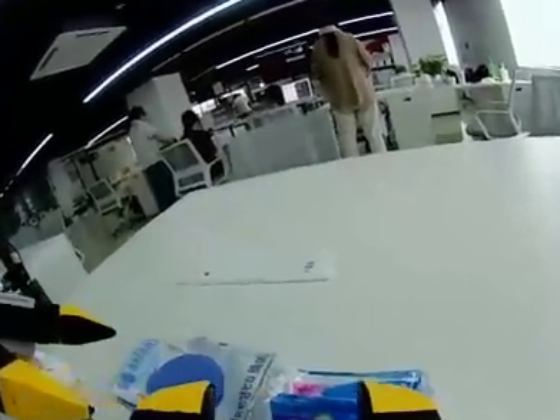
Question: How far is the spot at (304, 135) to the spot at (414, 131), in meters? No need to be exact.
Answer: Straight line: 2.1 m.

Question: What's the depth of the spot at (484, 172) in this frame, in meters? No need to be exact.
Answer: The spot at (484, 172) sits about 0.6 m away.

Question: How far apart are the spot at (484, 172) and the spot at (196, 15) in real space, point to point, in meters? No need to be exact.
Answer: Roughly 4.1 m.

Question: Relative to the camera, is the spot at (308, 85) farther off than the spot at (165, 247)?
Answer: yes

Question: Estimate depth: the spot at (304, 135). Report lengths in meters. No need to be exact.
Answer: Roughly 1.1 m from the viewpoint.

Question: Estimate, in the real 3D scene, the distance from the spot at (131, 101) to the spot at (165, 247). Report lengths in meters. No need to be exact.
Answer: Just about 5.8 m.

